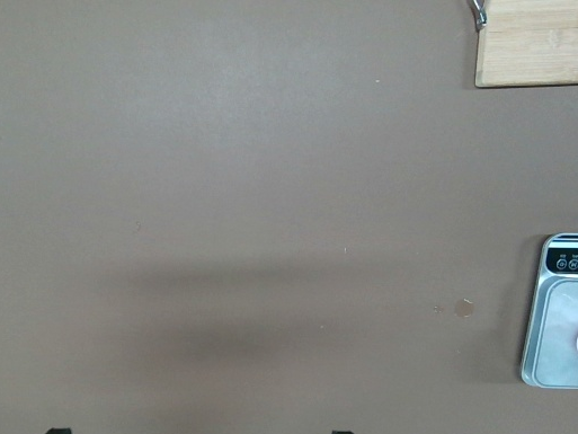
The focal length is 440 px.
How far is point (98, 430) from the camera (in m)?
0.631
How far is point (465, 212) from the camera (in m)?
0.537
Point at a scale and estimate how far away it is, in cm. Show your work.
Pixel: (557, 338)
Edge pixels: (554, 236), (554, 387)
Size in the image = 387 - 236 = 151 px
True size ≈ 19.5 cm
Depth = focal length · true size / size in the image = 440 · 19.5 / 151 = 56.8 cm
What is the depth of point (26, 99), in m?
0.522
